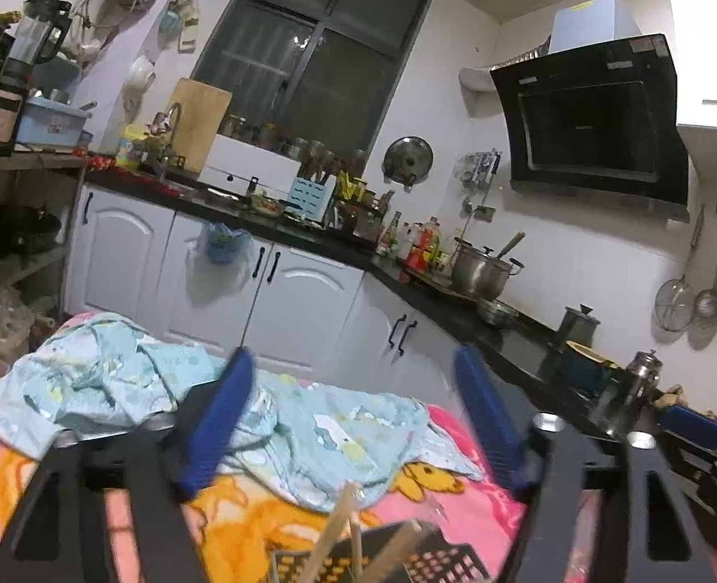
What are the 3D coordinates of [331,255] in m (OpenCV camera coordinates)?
(-0.112, -0.147, 1.420)

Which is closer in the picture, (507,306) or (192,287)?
(192,287)

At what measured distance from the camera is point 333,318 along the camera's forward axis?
4.945 feet

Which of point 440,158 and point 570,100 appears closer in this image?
point 570,100

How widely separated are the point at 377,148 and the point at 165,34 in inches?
54.64

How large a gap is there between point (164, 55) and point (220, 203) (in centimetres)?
97.9

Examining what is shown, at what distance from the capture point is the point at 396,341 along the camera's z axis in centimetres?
115.6

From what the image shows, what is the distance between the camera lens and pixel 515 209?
152.4cm

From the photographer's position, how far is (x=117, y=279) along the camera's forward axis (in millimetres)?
1156

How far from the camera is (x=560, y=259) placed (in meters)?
1.227

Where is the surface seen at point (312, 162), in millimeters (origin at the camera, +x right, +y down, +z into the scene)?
(-250, -709, 1825)

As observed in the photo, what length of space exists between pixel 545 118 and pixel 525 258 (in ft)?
2.009

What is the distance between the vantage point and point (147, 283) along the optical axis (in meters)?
1.206

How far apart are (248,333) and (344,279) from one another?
1.535 feet

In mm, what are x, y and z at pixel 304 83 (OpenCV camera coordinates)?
(-312, -1209, 1760)

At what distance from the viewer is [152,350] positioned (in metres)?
0.446

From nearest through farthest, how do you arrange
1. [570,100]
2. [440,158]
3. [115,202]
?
[570,100] < [115,202] < [440,158]

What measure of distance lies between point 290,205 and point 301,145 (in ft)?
1.215

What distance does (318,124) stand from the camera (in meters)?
1.843

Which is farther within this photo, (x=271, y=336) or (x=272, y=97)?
(x=272, y=97)

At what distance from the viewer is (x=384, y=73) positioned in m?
1.848

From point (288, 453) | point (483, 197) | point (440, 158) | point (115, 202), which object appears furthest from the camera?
point (440, 158)

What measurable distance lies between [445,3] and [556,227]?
1743 millimetres
